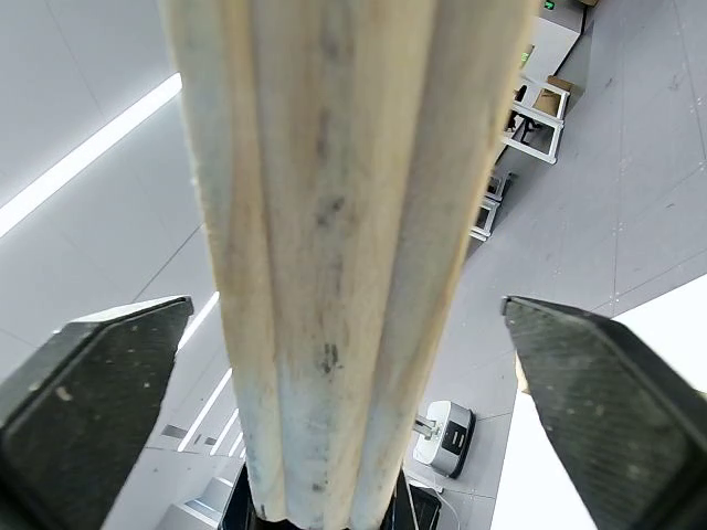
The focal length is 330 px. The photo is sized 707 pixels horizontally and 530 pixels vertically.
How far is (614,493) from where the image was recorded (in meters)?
0.065

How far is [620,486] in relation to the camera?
0.211 ft

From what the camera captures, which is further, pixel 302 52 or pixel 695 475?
pixel 302 52

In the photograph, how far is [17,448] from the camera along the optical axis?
7.3 cm

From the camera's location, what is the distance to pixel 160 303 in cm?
9.1

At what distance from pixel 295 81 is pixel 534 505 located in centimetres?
62.1

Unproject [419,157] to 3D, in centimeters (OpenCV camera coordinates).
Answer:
(1.9, -3.5, 9.0)

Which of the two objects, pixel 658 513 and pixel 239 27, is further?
pixel 239 27

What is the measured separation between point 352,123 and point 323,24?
0.024m

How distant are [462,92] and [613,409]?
0.267ft

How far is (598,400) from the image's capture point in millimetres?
67

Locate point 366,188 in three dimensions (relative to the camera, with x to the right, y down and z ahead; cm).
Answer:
(0.5, -2.6, 8.9)

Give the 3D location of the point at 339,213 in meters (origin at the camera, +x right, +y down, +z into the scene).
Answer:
(-0.002, -0.019, 0.088)

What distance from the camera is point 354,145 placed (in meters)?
0.088

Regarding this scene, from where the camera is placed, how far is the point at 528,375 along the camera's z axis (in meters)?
0.085

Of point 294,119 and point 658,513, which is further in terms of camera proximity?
point 294,119

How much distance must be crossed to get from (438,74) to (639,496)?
10.2cm

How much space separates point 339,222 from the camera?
8.8cm

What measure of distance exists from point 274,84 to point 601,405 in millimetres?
105

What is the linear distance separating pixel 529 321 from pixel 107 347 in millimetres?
98

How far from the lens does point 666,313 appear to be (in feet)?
1.386
